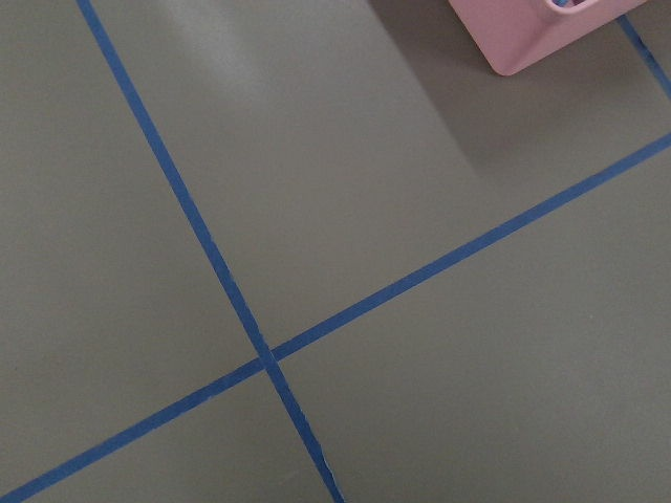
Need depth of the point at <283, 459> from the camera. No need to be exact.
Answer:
Around 355mm
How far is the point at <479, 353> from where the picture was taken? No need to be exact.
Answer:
Around 373mm
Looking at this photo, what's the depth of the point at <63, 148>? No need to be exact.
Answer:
Around 379mm
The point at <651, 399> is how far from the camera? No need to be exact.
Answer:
Around 374mm
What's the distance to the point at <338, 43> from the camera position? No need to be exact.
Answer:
Around 402mm
